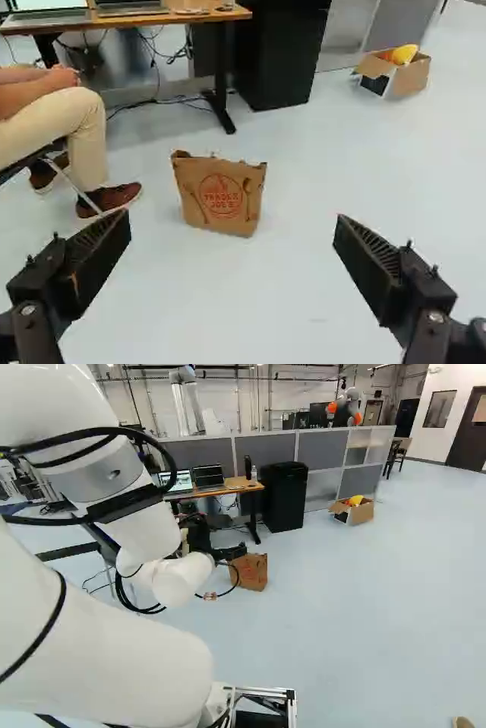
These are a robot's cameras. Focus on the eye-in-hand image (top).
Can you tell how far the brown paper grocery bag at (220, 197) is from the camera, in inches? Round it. 42 in
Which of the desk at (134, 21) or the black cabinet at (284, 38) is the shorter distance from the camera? the desk
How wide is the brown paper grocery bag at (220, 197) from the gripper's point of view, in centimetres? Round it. 34 cm
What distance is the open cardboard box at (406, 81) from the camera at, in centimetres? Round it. 201 cm
